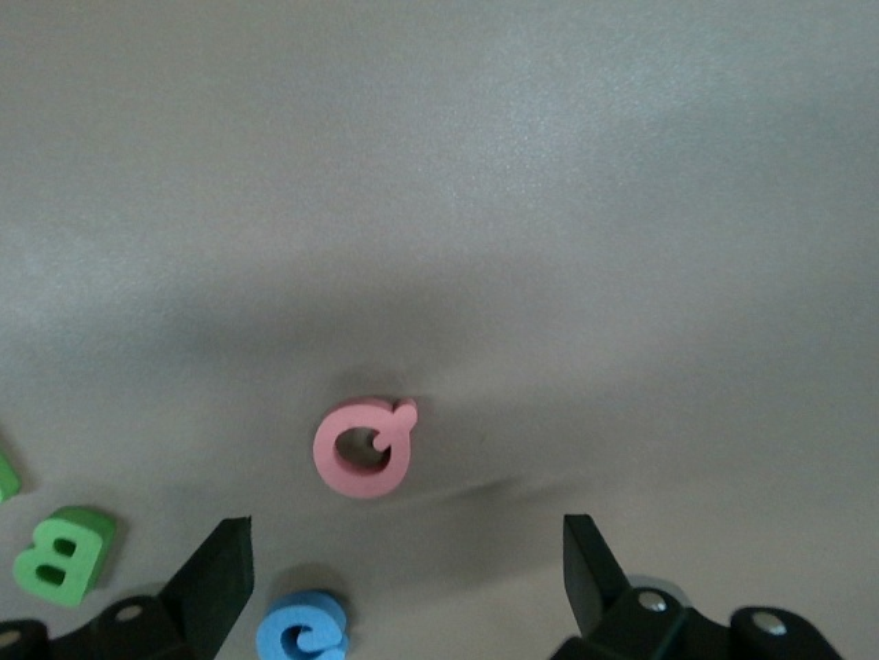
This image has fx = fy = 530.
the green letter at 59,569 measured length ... 3.3 centimeters.
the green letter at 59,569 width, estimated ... 2.3 centimeters.
